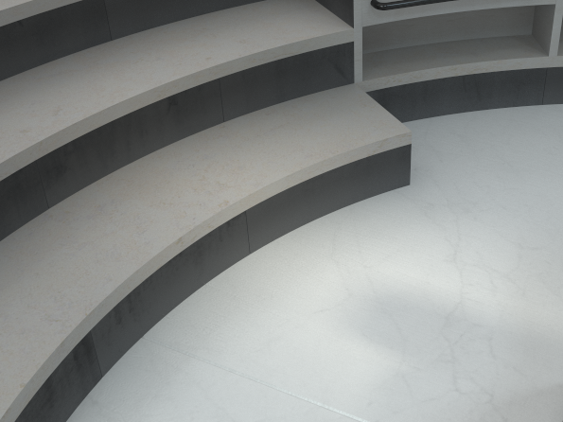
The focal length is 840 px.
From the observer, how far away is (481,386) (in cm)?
172

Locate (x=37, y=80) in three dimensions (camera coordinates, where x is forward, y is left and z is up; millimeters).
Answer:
(2259, 629, 336)

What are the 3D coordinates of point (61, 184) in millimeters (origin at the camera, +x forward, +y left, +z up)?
(2075, 526, 61)

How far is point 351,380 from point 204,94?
3.08 feet

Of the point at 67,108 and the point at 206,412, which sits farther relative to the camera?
the point at 67,108

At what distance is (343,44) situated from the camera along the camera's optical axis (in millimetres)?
2477

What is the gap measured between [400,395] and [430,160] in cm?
97

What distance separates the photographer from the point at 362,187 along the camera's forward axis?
231 cm

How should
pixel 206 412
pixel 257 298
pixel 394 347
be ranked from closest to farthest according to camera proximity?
pixel 206 412, pixel 394 347, pixel 257 298

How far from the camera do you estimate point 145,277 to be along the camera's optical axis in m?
1.87

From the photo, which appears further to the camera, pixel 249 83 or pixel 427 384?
pixel 249 83

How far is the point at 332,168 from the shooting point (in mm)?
2220

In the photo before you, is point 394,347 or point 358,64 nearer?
point 394,347

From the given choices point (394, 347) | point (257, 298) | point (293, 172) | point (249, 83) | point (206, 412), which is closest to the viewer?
point (206, 412)

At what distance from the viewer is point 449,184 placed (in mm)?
2376

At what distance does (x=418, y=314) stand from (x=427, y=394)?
25 cm

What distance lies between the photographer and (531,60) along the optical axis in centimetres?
266

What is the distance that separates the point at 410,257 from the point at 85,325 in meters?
0.82

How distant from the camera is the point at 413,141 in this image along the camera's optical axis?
2.60m

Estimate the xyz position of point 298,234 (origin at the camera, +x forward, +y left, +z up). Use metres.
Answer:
(2.22, -0.05, -0.06)

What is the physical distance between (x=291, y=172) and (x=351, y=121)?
0.31 metres

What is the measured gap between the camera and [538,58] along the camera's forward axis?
2.66 m

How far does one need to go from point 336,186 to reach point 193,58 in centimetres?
53
